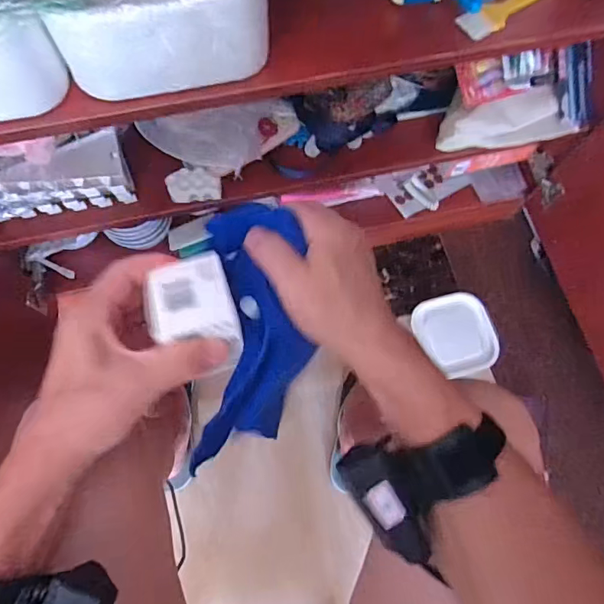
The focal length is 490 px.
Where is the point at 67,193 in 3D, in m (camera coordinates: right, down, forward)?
(-0.291, -0.135, 0.590)

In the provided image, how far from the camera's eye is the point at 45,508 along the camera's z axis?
278mm

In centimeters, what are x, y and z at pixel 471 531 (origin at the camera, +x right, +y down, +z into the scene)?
(10.1, 13.7, 29.9)

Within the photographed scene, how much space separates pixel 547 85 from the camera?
691 mm

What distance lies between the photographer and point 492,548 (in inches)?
11.45

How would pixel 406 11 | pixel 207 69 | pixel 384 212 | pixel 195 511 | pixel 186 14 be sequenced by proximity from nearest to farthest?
pixel 186 14 < pixel 207 69 < pixel 406 11 < pixel 195 511 < pixel 384 212

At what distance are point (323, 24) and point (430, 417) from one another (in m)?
0.41

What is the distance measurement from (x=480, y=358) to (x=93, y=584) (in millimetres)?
707

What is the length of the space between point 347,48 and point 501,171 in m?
0.51

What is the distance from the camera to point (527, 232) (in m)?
0.95

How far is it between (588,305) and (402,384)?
64.9 cm

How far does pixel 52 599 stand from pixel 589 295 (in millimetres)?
824

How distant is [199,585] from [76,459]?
0.59 metres

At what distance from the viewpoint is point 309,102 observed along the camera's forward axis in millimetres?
625

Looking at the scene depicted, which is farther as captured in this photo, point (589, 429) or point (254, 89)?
point (589, 429)

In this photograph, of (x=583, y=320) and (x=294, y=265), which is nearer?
(x=294, y=265)

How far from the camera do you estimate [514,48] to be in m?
0.49

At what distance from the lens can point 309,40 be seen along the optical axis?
48.6 cm

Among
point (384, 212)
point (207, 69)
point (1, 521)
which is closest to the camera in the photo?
point (1, 521)

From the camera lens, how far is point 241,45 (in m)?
0.43

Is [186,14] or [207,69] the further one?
[207,69]

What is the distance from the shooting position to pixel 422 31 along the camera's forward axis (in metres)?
0.50

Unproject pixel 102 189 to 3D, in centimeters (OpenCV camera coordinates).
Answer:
(-25.0, -14.2, 59.7)
